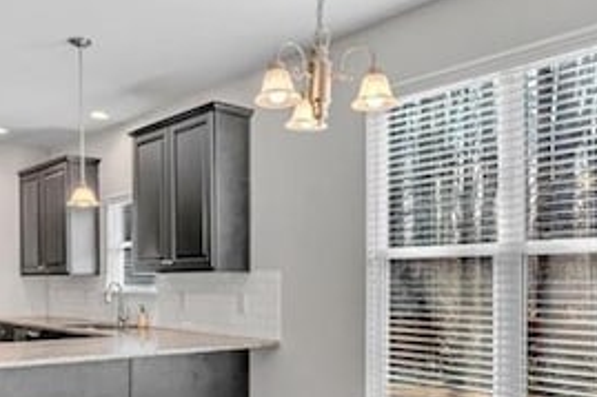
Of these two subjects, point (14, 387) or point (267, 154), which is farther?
point (267, 154)

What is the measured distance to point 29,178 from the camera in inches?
264

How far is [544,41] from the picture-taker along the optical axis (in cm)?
313

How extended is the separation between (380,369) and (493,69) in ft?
5.26

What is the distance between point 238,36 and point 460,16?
1219mm

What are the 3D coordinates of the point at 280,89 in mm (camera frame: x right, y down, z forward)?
(-64, -332, 2239)

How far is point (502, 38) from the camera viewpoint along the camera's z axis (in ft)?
10.9

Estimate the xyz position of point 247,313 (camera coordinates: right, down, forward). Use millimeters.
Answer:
(-349, 780, 4500)

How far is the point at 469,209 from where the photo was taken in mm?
3377

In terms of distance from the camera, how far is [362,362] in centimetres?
373

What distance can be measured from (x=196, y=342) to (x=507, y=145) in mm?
2208

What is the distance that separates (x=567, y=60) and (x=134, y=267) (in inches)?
128

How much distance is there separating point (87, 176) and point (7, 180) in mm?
1527

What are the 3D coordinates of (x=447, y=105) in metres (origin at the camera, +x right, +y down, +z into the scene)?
(0.72, -0.44, 3.54)

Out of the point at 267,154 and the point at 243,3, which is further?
the point at 267,154

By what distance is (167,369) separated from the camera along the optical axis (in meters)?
3.99

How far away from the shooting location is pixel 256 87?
4636 mm

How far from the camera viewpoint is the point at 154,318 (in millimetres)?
5381

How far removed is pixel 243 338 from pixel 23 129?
3.29 metres

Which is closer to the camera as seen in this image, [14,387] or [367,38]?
[14,387]

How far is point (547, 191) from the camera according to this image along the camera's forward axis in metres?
3.08
